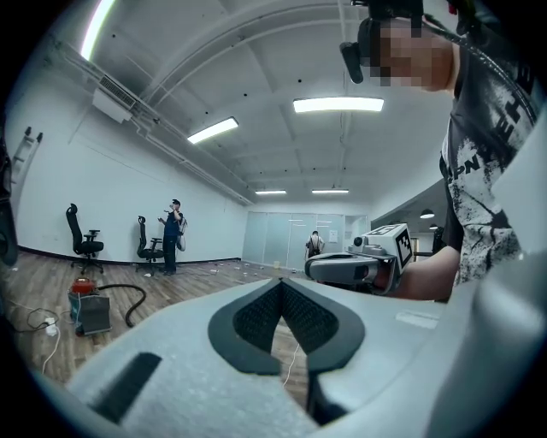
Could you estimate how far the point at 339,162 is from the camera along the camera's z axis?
3741 millimetres

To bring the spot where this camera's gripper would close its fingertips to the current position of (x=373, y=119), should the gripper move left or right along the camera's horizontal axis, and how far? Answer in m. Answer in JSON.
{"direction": "right", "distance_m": 2.062}

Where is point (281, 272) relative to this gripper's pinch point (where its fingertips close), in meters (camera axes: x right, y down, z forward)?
(0.139, 1.870, 4.232)

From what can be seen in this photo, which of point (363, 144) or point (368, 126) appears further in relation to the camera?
point (363, 144)

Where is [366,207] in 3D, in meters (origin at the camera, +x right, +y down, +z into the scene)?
(3.494, -0.401, 4.530)

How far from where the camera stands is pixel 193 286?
210.1cm

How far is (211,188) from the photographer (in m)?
4.292

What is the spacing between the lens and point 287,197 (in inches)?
226.41

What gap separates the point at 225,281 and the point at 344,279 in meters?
3.199

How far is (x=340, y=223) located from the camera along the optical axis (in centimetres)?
476.2

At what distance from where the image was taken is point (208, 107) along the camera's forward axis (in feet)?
6.953

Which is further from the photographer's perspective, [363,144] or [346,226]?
[346,226]

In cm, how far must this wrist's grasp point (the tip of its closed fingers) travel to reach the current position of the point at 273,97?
303.4

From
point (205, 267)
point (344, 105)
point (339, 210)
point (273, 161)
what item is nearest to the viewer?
point (344, 105)

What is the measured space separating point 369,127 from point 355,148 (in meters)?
0.793

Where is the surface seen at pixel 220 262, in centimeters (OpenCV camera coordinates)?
(-217.3, 169.3, 454.7)

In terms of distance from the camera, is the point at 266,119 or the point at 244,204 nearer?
the point at 266,119

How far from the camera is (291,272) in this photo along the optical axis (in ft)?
14.626

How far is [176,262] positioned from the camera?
3.062 meters

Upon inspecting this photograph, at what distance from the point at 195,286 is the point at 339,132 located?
4666mm

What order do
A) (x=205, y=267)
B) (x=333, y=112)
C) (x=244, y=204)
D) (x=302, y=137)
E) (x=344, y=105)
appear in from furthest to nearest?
(x=244, y=204)
(x=205, y=267)
(x=302, y=137)
(x=333, y=112)
(x=344, y=105)

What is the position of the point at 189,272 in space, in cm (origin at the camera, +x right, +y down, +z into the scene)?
(-222.3, 138.7, 276.7)

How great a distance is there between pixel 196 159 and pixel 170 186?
1.022m

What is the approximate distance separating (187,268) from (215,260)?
1472 mm

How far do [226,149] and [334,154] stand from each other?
330.9cm

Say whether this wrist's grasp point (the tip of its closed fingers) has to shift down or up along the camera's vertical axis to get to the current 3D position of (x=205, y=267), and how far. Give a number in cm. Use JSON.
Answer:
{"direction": "down", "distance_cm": 146.3}

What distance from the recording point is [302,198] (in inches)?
216.82
